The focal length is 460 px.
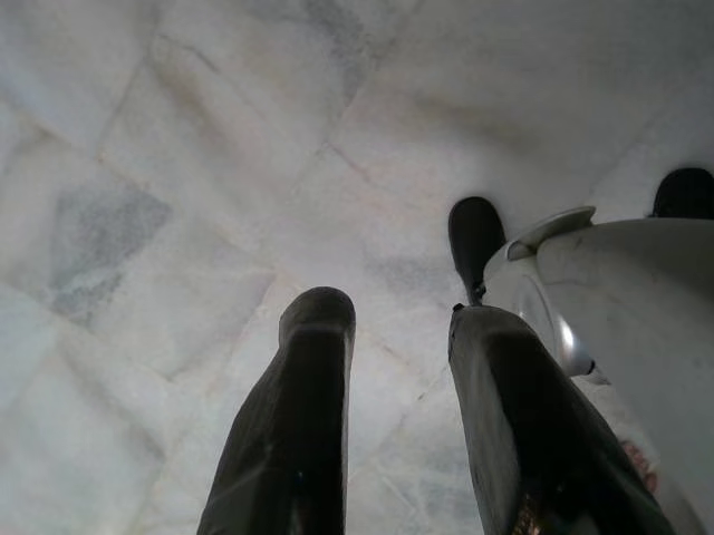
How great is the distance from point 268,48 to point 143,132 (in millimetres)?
210

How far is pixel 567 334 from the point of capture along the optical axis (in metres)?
0.214

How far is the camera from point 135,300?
684 millimetres

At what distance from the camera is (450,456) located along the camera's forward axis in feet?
2.179

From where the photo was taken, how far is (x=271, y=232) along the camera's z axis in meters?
0.635

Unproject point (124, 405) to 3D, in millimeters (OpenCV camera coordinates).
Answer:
(-378, 222, 723)

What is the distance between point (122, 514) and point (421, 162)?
75.7cm

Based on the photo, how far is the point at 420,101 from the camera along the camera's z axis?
0.575 meters

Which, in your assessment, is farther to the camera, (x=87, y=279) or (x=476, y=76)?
(x=87, y=279)

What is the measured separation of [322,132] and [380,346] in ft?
0.998

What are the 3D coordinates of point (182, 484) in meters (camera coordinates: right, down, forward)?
(-0.292, 0.357, 0.740)

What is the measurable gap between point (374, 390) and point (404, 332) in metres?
0.099

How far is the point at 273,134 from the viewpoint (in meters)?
0.606

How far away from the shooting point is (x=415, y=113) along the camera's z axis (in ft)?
1.897

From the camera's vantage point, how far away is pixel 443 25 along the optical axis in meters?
0.552

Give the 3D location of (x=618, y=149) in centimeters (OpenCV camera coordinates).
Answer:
(31.6, -14.3, 55.4)

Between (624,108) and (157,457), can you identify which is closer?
(624,108)

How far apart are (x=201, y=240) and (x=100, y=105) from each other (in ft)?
0.752

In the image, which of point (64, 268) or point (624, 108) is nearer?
point (624, 108)

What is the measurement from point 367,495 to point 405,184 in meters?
0.466

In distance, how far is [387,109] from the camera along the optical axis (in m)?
0.582
